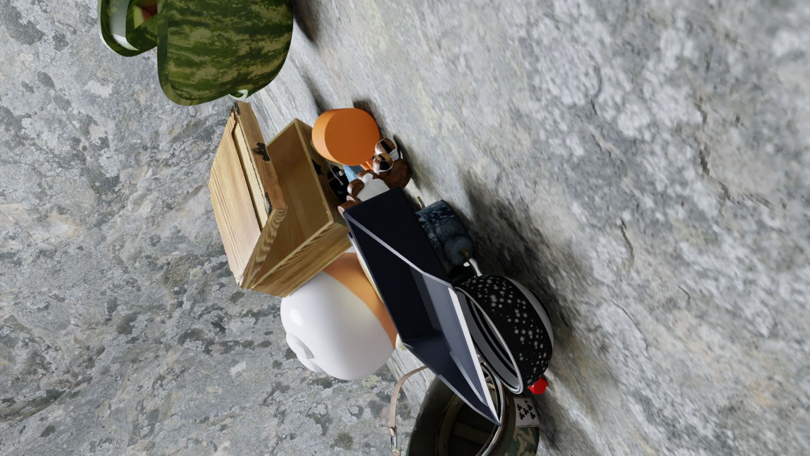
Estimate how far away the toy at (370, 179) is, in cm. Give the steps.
Edges: (391, 139), (340, 213)
Physical size ≈ 11.6 cm
Size in the image = √((391 - 340)² + (213 - 139)²) = 90 px
Focal length ≈ 580 px
Distance from the camera = focal length · physical size / size in the image = 580 · 11.6 / 90 = 74.8 cm
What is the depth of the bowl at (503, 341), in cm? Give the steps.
Edges: (475, 275), (543, 376)
Physical size ≈ 12.1 cm
Size in the image = √((543 - 475)² + (376 - 275)²) = 122 px
Distance from the camera = focal length · physical size / size in the image = 580 · 12.1 / 122 = 57.5 cm
